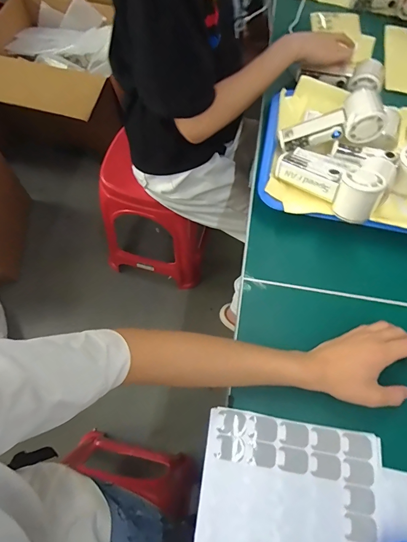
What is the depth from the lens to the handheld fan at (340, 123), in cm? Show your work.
Edge pixels: (282, 149), (380, 96)
True span across the line of sight ≈ 17.6 cm
Span in the image = √((380 - 282)² + (149 - 96)²) = 111 px
Focal length ≈ 330 px
Depth = focal length · true span / span in the image = 330 · 17.6 / 111 = 52.3 cm
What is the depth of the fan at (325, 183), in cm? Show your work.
Edge pixels: (283, 153), (373, 211)
True span across the line of sight ≈ 16.0 cm
Span in the image = √((373 - 283)² + (211 - 153)²) = 107 px
Depth = focal length · true span / span in the image = 330 · 16.0 / 107 = 49.3 cm
